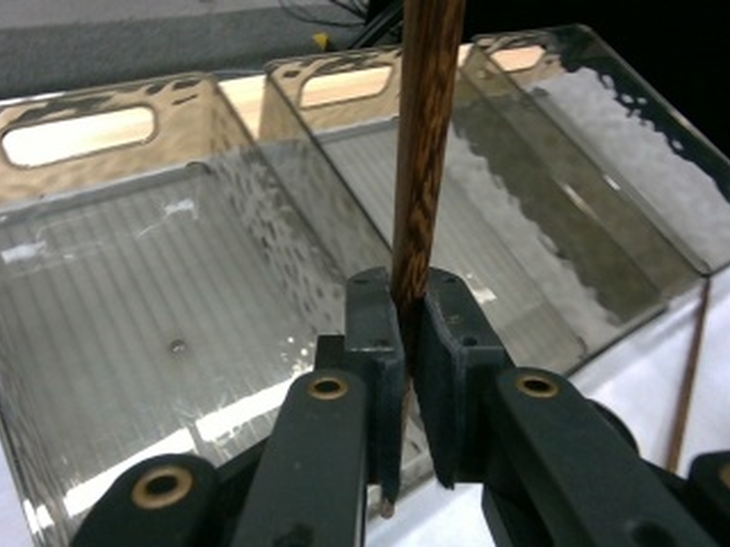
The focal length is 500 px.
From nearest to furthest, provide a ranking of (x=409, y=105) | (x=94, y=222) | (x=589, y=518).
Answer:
(x=589, y=518) < (x=409, y=105) < (x=94, y=222)

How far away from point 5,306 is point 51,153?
0.311 ft

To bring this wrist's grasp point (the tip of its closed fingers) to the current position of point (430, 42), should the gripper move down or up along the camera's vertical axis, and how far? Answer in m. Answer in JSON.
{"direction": "up", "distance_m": 0.040}

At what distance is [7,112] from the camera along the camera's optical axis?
0.257 meters

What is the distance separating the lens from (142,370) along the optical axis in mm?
270

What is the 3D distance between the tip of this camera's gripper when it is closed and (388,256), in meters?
0.154

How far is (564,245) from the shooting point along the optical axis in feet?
1.163

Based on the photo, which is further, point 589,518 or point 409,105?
point 409,105

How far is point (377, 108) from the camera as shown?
0.425 metres

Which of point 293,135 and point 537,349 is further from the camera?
point 537,349

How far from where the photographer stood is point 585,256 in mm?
343

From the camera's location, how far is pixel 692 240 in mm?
456

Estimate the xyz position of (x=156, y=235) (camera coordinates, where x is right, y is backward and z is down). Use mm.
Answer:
(-134, -317, -24)

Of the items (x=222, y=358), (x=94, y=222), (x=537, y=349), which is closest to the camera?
(x=222, y=358)

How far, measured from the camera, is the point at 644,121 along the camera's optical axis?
1.531 ft

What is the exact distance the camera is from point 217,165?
343 millimetres

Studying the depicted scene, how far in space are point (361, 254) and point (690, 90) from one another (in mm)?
610

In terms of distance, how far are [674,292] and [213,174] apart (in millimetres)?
337

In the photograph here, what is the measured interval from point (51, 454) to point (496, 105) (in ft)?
1.159

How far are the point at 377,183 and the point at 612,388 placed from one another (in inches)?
9.13

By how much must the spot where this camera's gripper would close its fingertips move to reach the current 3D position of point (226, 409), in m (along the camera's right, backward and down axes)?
(-0.084, -0.157, 0.067)

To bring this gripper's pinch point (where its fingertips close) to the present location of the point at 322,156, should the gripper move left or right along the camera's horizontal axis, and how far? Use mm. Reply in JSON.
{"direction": "left", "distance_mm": 33}

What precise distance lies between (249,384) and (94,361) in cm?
8.4

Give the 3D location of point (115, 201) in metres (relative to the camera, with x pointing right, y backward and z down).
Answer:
(-0.164, -0.322, -0.047)

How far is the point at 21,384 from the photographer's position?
248 millimetres

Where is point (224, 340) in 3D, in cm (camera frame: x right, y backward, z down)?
(-8.3, -29.1, 4.0)
